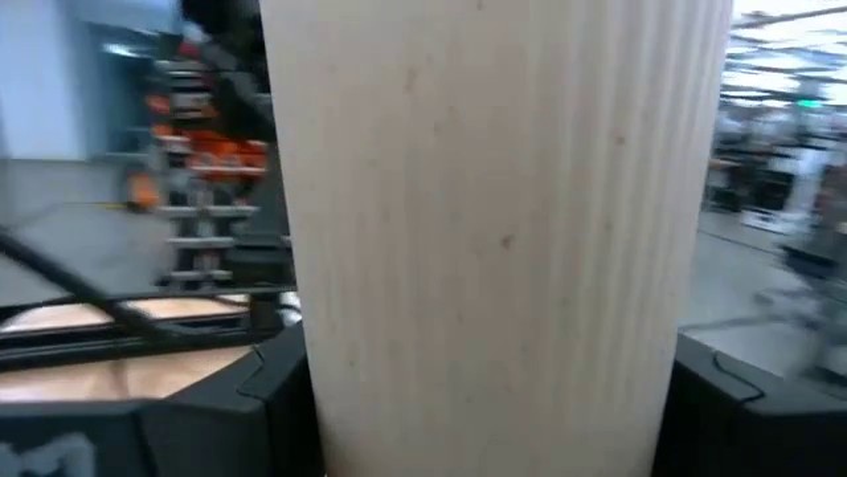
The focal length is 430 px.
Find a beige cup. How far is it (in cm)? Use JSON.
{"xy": [496, 227], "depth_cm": 4.9}
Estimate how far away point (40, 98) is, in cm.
403.5
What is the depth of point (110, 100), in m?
4.21
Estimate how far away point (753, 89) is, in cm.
438.5
